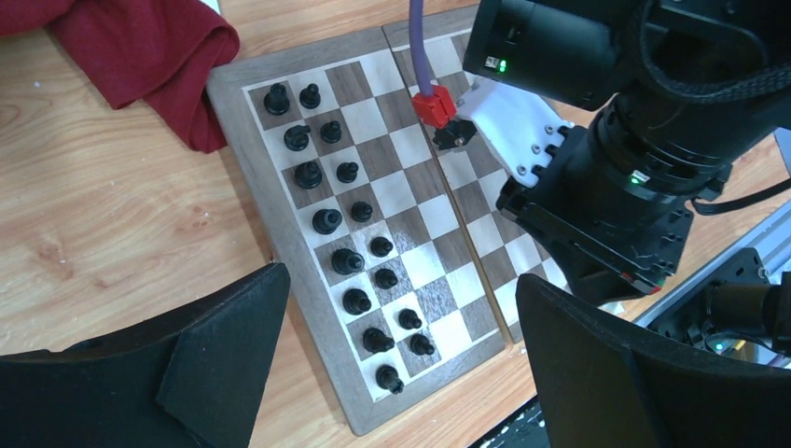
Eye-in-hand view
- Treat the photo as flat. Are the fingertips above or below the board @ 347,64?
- below
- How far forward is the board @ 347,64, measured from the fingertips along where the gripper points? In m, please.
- ~0.22 metres
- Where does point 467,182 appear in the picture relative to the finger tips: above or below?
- above
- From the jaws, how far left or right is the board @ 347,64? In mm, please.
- left by 46 millimetres
